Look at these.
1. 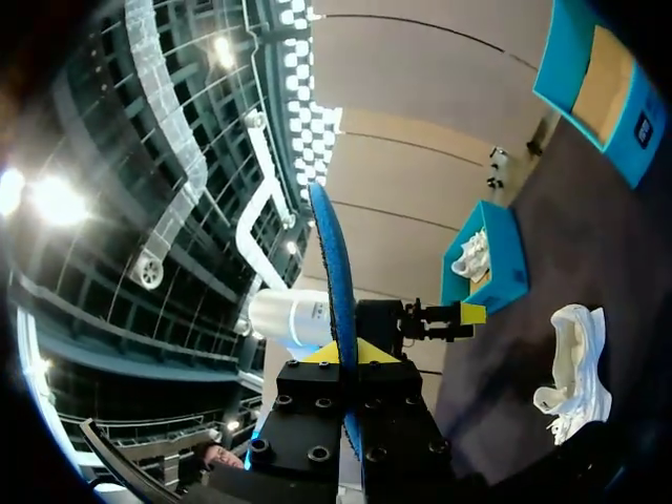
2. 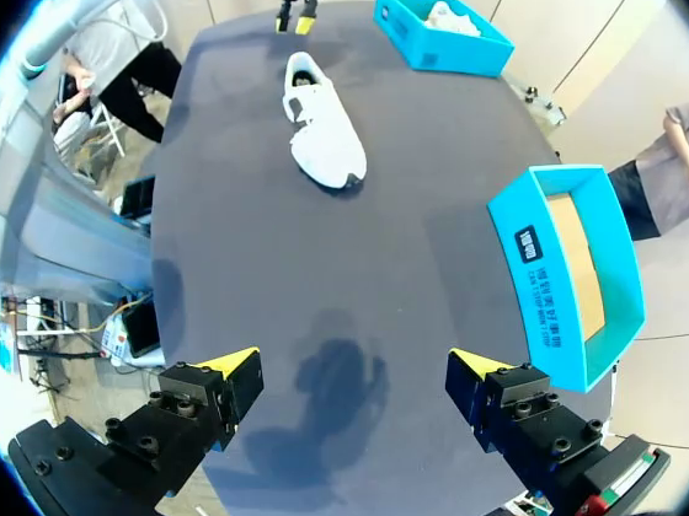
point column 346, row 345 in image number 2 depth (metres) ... 0.37
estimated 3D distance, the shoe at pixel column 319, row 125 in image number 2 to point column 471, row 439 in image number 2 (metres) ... 0.61
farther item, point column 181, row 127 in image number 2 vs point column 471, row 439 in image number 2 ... point column 181, row 127 in image number 2
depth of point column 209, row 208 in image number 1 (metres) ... 5.68
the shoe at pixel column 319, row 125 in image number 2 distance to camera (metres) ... 0.39
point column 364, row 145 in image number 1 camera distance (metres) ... 2.17
